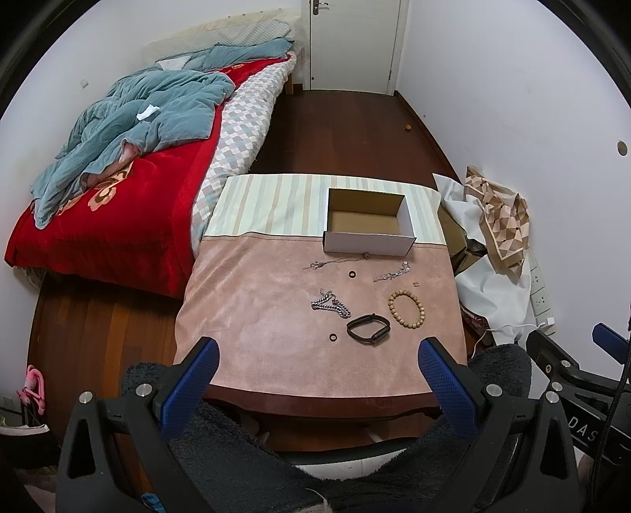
The point at 314,221 vs the point at 409,324: is the first one farther from the camera? Reply YES or NO.

YES.

The point at 460,395 is how far from the camera? Tell me briefly.

The distance between the lens and the point at 460,395 is 6.9 centimetres.

Camera distance of the point at 271,178? Tell me briefly.

The depth of the point at 271,178 is 62.2 centimetres.

